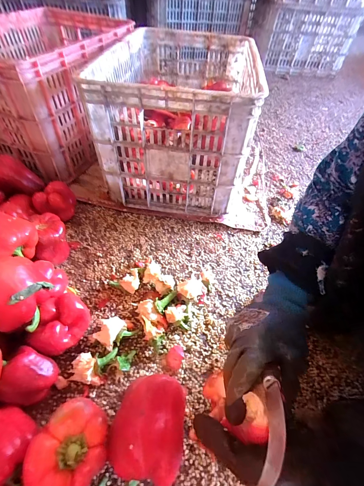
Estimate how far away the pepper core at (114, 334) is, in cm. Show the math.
Edge pixels: (128, 321), (107, 350)
Actual span ≈ 6.5 cm
Span in the image = √((128 - 107)² + (350 - 321)²) = 36 px
Focal length ≈ 240 px
Distance = focal length × actual span / span in the image = 240 × 6.5 / 36 = 43.3 cm
